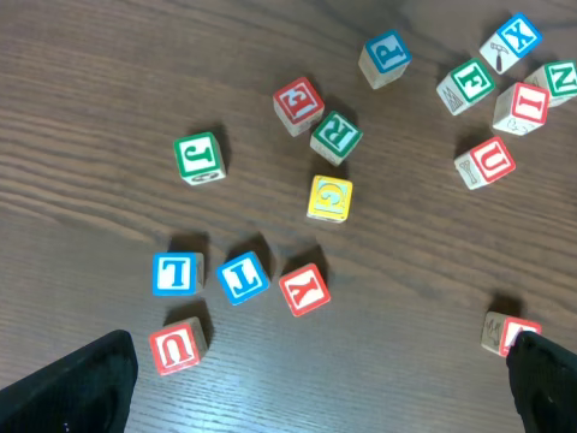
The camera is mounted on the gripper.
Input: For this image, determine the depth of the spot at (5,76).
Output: 33.4 cm
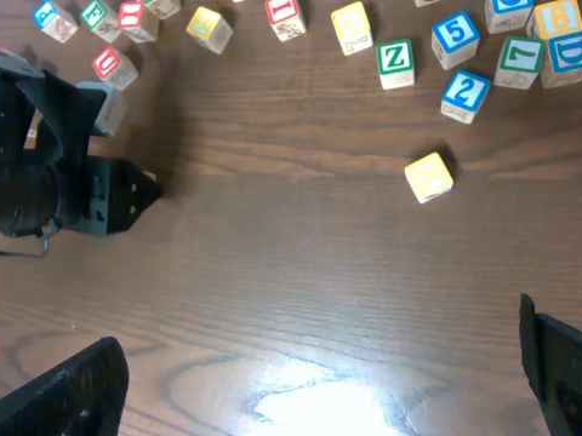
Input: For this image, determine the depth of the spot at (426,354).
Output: 33.3 cm
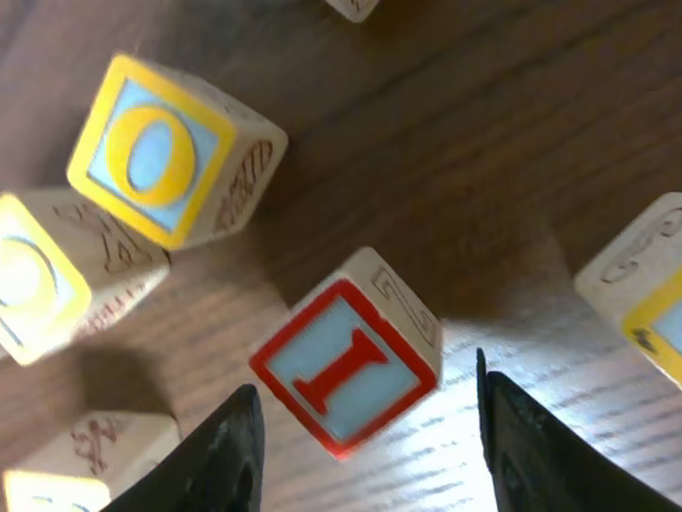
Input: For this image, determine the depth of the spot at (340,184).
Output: 11.5 cm
